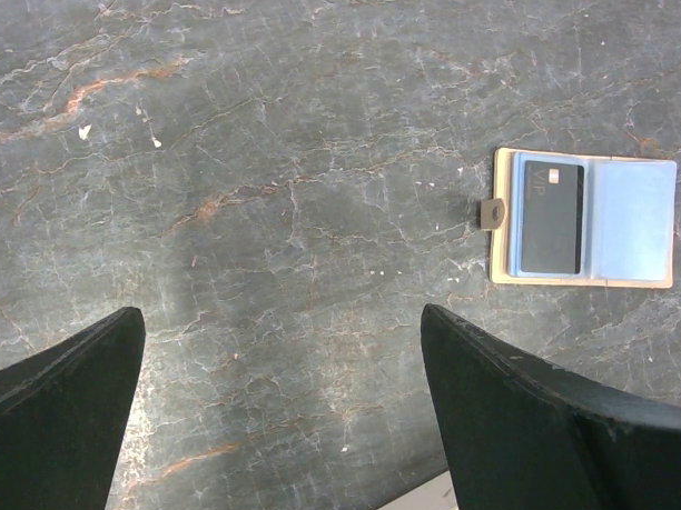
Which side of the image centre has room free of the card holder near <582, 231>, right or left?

left

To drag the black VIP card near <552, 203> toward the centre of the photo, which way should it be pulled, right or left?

left

